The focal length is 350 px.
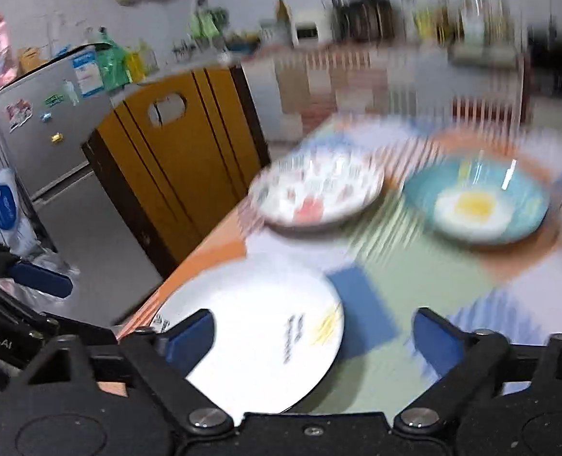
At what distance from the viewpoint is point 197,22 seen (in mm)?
1971

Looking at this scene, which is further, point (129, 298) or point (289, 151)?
point (289, 151)

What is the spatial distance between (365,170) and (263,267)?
0.245 meters

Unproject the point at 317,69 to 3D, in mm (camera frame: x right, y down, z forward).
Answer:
(151, -704, 1487)

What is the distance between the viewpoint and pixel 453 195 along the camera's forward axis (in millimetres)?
479

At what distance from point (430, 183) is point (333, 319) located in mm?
283

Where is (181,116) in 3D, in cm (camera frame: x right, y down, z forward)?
(-20.9, -23.1, 71.0)

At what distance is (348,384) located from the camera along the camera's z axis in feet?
0.987

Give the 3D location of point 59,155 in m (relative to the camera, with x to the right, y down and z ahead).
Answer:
(-0.820, -0.268, 1.128)

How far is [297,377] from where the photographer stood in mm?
305

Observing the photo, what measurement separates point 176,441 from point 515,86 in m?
1.470

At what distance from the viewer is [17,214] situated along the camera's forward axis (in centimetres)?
128.4

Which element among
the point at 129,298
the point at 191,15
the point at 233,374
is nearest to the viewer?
the point at 233,374

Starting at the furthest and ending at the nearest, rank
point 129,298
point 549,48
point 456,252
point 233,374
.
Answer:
point 129,298
point 549,48
point 456,252
point 233,374

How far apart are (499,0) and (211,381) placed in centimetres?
181.4

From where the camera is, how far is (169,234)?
2.263 feet

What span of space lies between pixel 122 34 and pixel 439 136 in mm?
2347

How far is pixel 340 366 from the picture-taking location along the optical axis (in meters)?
0.319

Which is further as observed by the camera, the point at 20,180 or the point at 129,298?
the point at 129,298

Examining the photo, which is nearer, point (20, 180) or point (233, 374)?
point (233, 374)

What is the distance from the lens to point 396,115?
1.422m

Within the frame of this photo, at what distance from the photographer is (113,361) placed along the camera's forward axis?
0.078m

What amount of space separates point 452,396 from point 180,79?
765 mm
